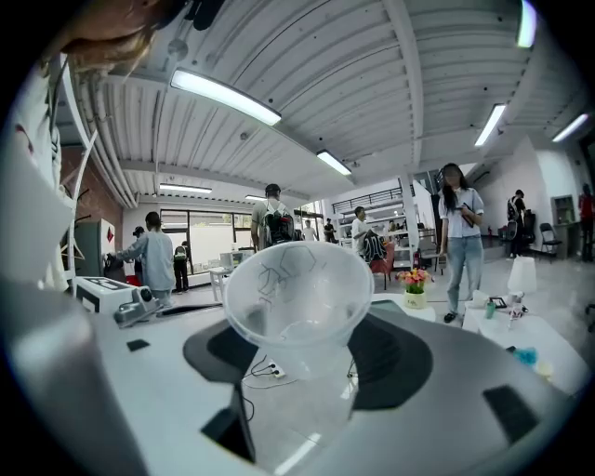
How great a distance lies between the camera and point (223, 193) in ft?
13.736

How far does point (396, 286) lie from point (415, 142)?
306.6cm

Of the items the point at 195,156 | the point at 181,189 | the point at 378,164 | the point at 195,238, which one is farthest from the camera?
the point at 195,238

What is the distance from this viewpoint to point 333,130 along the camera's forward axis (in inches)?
82.31

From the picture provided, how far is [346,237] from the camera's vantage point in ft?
14.124

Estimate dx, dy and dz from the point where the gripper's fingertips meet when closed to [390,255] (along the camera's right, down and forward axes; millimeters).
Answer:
(1631, 283, 2284)

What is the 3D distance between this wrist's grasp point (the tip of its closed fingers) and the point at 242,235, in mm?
6024

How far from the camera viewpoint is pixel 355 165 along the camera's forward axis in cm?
269.8

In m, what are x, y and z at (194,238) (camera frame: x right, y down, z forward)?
(-3.806, 0.040, 4.223)

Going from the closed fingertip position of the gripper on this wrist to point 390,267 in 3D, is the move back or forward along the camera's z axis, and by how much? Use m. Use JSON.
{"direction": "forward", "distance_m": 2.309}

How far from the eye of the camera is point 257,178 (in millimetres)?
3529

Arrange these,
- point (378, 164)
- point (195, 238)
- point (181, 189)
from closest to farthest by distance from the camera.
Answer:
1. point (181, 189)
2. point (378, 164)
3. point (195, 238)

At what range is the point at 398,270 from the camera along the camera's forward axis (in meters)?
3.393

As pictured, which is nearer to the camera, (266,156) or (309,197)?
(266,156)

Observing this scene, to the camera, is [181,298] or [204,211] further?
[204,211]

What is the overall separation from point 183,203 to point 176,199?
27.3 cm

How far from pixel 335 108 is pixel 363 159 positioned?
5.889 ft

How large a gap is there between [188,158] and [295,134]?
7.053 feet

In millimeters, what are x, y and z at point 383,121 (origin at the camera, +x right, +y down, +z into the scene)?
(1363, -1977, 1796)

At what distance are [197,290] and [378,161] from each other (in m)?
6.346

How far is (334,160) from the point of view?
242.6cm

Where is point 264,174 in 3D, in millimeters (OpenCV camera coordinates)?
(-1001, -1626, 3380)

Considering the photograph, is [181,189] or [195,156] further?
[181,189]

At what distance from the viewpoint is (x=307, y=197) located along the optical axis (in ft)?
17.528

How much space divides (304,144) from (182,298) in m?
4.524

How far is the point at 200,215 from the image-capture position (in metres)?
4.406

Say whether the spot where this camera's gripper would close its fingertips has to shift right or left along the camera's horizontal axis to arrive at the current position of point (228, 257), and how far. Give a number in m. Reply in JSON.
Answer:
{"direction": "left", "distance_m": 1.104}
